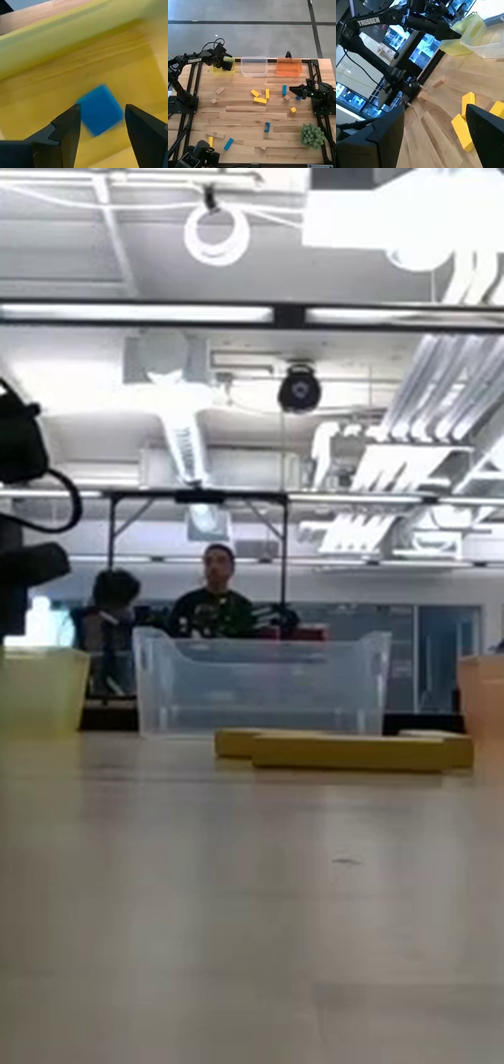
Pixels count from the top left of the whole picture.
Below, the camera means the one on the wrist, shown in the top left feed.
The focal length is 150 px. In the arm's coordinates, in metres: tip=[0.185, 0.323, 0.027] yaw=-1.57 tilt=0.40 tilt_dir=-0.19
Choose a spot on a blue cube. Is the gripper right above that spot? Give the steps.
Blue cube: pixel (99, 110)
Going straight down, the gripper lands at: (105, 111)
Offset right in the image ≈ -0.004 m
Offset up in the image ≈ 0.000 m
Image right, in the arm's axes = (cos(yaw), sin(yaw)) = (cos(-1.57), sin(-1.57)) = (0.001, -1.000)
Image up, in the arm's axes = (-sin(yaw), cos(yaw)) = (1.000, 0.001)
Move = offset right × image right + offset up × image up = -0.004 × (0.001, -1.000) + 0.000 × (1.000, 0.001) = (0.000, 0.004) m
New position = tip + move = (0.185, 0.323) + (0.000, 0.004) = (0.185, 0.327) m
Length of the move = √(0.000² + 0.004²) = 0.004 m
Lined up (within 0.02 m)? 0.004 < 0.02, so yes
